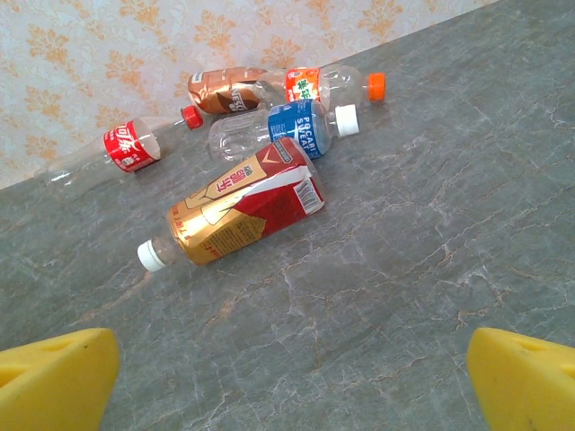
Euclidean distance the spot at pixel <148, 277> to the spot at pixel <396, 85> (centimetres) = 37
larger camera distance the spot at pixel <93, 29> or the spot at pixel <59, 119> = spot at pixel <59, 119>
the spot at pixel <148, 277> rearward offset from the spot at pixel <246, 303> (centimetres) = 6
